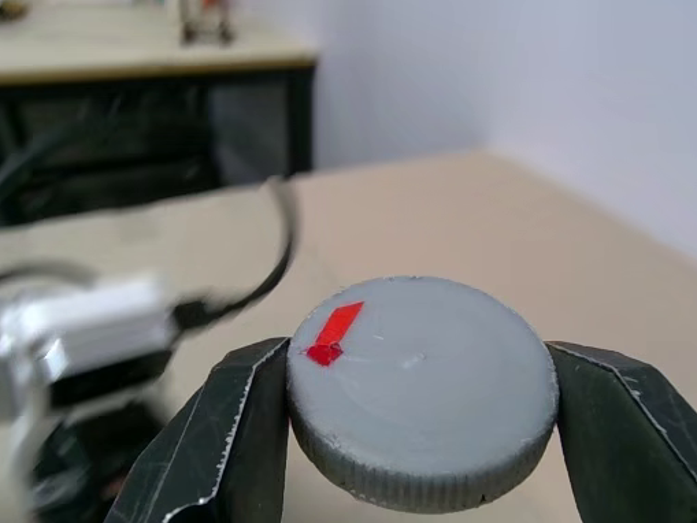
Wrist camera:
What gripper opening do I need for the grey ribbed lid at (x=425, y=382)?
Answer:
around 0.045m
